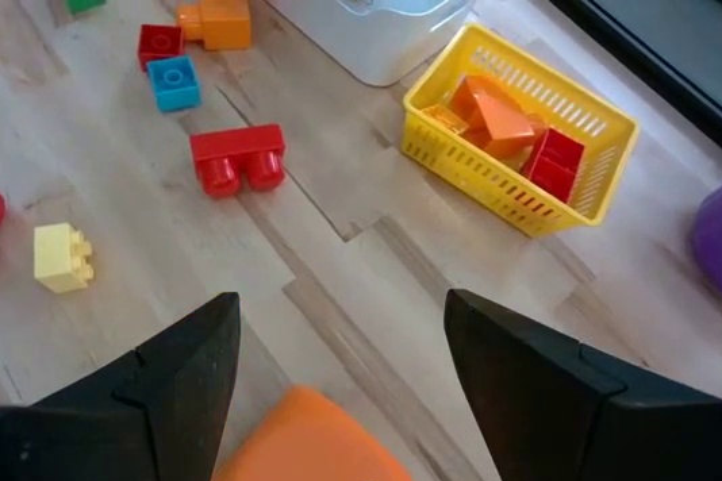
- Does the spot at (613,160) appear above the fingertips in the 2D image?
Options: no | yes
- yes
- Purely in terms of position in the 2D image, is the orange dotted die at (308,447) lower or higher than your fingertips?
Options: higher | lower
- lower
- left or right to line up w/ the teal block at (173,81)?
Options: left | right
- left
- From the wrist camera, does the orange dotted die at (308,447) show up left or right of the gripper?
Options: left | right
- left
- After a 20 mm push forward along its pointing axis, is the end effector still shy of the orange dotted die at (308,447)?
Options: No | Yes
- Yes
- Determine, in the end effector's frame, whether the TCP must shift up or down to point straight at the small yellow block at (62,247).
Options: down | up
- down
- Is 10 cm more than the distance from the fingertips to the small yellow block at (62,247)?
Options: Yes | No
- No
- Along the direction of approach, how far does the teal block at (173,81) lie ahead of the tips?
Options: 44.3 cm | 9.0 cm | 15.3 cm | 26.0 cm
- 26.0 cm
